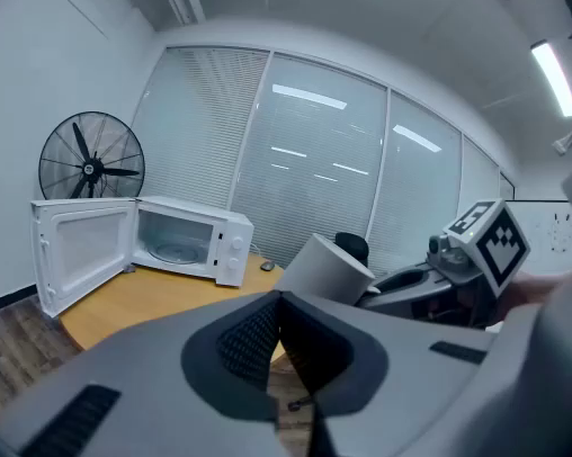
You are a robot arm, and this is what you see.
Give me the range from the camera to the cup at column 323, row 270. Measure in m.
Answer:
0.149 m
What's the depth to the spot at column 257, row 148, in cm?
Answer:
113.4 cm
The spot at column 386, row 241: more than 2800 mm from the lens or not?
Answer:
no
